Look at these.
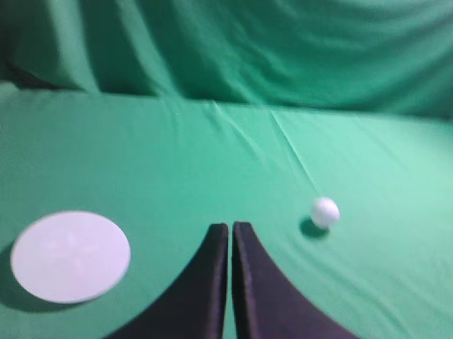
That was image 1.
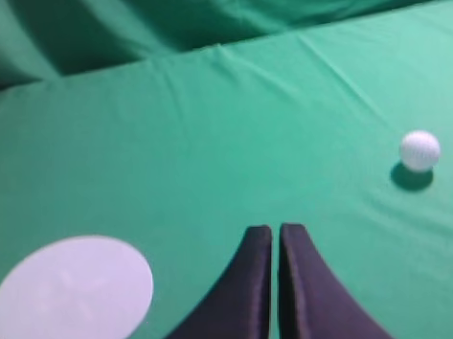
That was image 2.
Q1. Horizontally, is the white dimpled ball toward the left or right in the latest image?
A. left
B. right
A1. B

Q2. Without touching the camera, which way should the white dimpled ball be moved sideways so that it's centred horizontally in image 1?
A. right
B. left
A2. B

